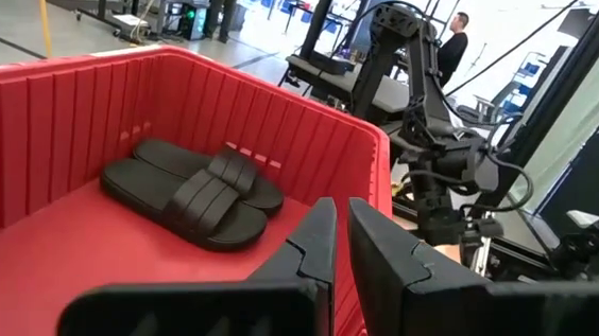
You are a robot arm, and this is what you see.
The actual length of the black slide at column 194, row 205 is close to 25.7 cm.
